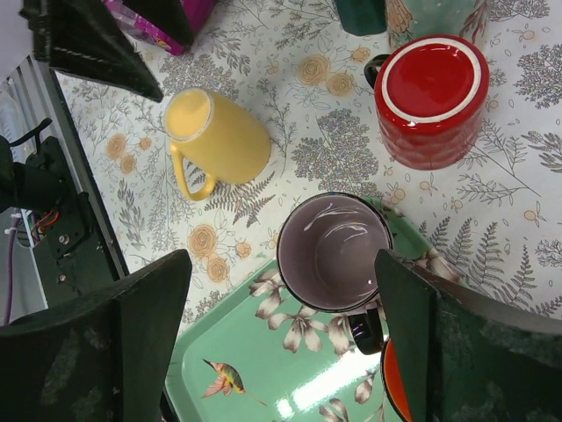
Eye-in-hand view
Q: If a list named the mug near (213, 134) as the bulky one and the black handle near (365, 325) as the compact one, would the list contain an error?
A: no
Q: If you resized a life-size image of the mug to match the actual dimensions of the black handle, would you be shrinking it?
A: yes
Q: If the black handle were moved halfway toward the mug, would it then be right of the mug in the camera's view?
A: yes
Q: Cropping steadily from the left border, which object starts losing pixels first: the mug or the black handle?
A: the mug
